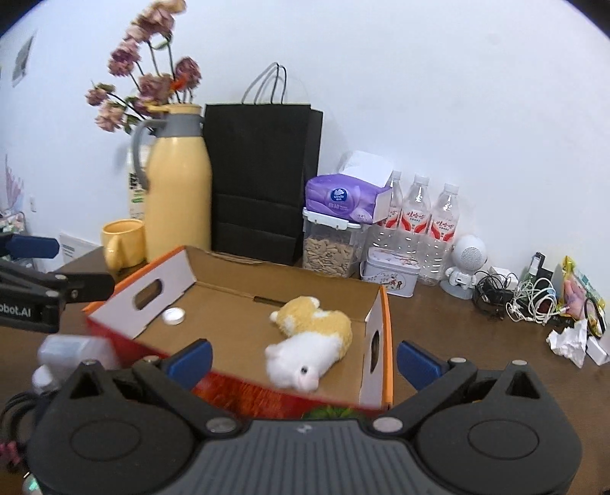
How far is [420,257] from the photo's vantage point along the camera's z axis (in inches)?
22.39

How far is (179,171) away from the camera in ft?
1.440

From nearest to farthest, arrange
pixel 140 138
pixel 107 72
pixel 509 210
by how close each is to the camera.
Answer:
pixel 140 138 → pixel 509 210 → pixel 107 72

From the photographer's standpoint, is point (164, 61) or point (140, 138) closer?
point (140, 138)

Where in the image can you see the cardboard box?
(375, 319)

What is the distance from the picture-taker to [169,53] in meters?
0.531

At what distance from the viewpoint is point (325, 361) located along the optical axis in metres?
0.296

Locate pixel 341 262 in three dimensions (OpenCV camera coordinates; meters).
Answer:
(0.067, -0.023, 0.535)

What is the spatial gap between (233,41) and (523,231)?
0.854 meters

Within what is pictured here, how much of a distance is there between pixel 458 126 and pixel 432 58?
0.553 ft

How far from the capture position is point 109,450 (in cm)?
3.9

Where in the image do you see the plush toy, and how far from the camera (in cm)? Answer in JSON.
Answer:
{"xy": [317, 334], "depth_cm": 31.2}

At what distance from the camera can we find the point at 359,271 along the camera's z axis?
1.853ft

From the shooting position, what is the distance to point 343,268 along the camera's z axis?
539mm

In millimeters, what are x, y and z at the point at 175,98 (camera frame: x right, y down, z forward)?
(-288, -392, 491)

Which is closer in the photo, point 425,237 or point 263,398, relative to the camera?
point 263,398

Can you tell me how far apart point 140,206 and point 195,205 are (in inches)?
8.06

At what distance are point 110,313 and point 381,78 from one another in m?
0.651

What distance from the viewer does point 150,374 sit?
7.5 cm
